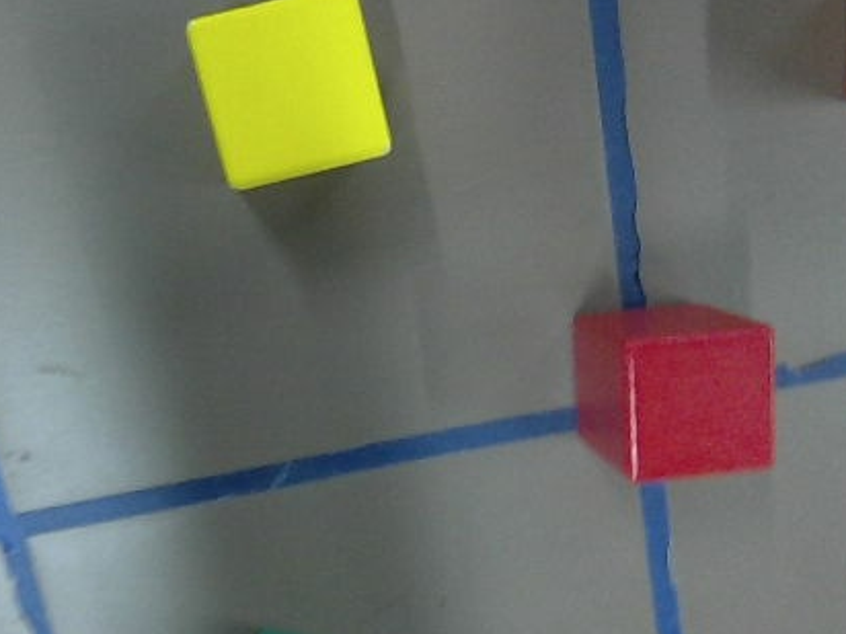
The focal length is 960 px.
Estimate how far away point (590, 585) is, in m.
0.368
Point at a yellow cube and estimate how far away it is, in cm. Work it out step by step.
Location: (286, 66)
Edge pixels: (269, 0), (311, 174)
Apparent span = √((311 - 269)² + (174 - 0)²) = 179 px
Real span ≈ 4.9 cm
Depth = focal length · real span / apparent span = 960 · 4.9 / 179 = 26.3 cm
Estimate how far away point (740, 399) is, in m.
0.296
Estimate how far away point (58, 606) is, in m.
0.358
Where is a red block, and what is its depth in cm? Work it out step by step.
Location: (674, 380)
Edge pixels: (579, 397), (773, 387)
Apparent span = √((773 - 579)² + (397 - 387)²) = 194 px
Real span ≈ 6.3 cm
Depth = focal length · real span / apparent span = 960 · 6.3 / 194 = 31.2 cm
